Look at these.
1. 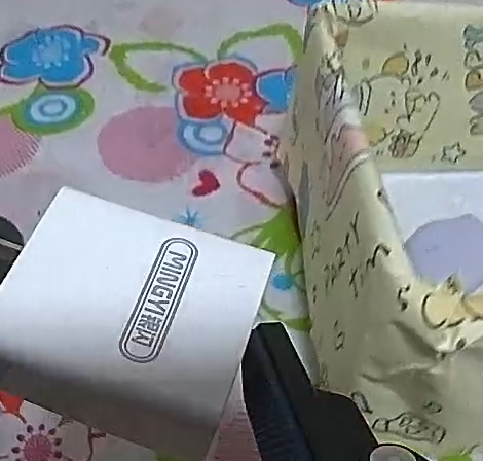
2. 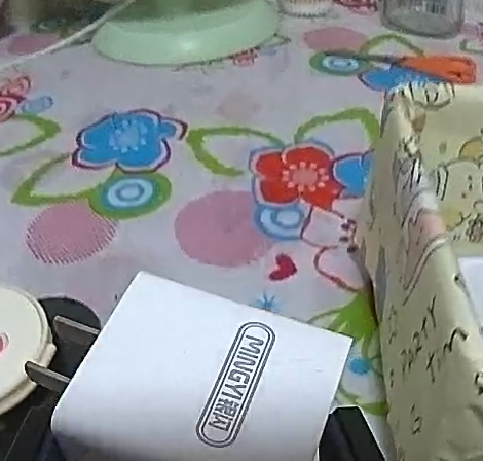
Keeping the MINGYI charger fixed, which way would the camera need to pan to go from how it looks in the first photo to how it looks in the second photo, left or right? Left.
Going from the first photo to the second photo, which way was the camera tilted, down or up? Up.
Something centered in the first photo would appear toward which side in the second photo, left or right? Right.
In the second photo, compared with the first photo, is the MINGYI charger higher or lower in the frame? Lower.
